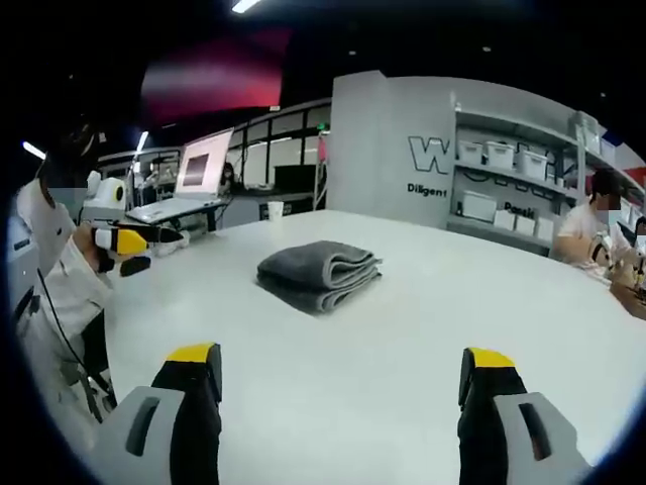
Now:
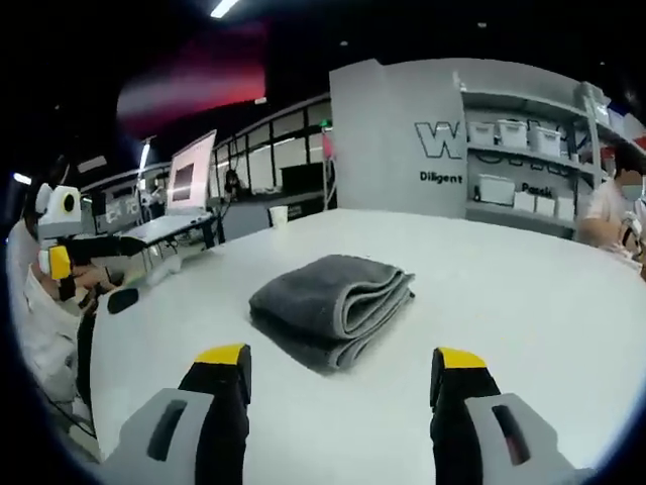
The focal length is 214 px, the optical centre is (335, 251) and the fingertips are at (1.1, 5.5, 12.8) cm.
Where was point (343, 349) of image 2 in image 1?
[327, 295]
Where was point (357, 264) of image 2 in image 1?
[341, 246]
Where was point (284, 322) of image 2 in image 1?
[286, 279]
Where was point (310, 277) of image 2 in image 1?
[308, 251]
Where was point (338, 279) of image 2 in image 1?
[326, 254]
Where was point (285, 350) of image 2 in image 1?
[283, 299]
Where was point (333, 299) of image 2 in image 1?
[323, 261]
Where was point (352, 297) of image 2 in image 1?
[335, 262]
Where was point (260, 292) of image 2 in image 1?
[269, 259]
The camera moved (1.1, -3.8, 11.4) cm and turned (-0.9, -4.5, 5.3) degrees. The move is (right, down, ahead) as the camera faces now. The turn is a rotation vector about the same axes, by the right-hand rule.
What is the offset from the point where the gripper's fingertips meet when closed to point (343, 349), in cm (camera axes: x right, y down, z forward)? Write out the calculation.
Same point in image 1: (327, 295)
Lens distortion: too large to triangulate
Depth ~ 19.7 cm
Right of the camera ~ 0.8 cm
Down from the camera ~ 9.7 cm
Offset = (right, down, depth) - fingertips = (0.8, 9.7, 19.7) - (1.1, 5.5, 12.8) = (-0.3, 4.2, 6.9) cm
If I closed now, would that point be between the fingertips? no
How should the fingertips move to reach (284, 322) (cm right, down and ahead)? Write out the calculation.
Same point in image 1: (286, 279)
Lens distortion: too large to triangulate
Depth ~ 23.8 cm
Right of the camera ~ -6.1 cm
Down from the camera ~ 8.4 cm
Offset = (right, down, depth) - fingertips = (-6.1, 8.4, 23.8) - (1.1, 5.5, 12.8) = (-7.2, 2.9, 11.0) cm
If I closed now, would that point be between the fingertips? no
